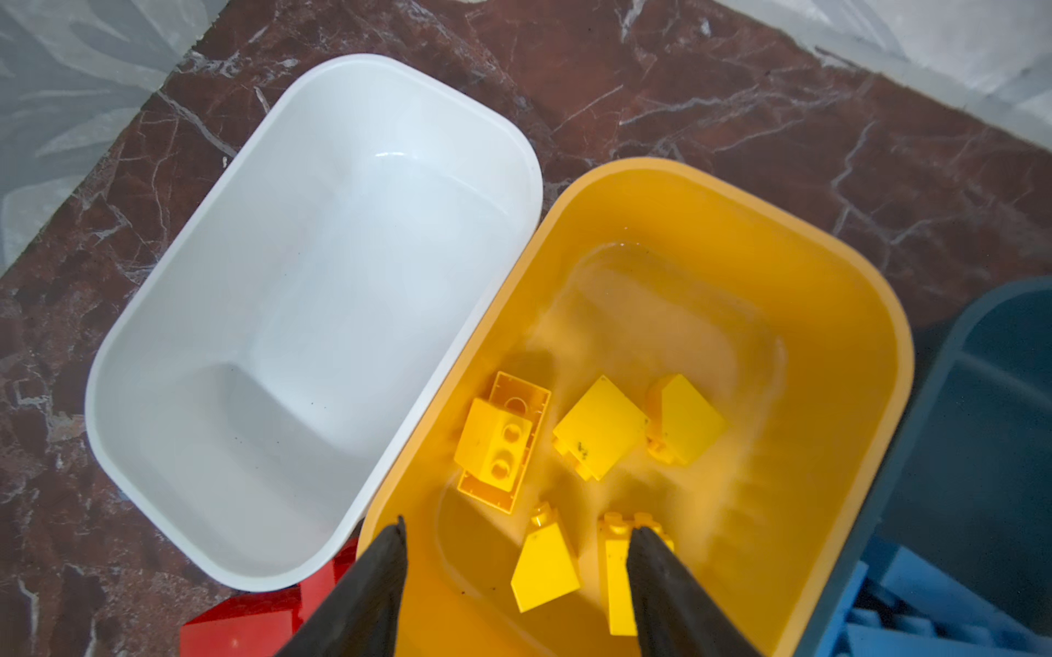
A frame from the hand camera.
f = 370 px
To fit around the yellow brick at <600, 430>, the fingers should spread 4.1 centimeters.
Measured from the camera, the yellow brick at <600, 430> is 18.7 centimeters away.
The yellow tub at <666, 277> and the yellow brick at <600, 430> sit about 10.1 centimeters from each other.
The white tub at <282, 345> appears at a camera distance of 25.0 centimeters.
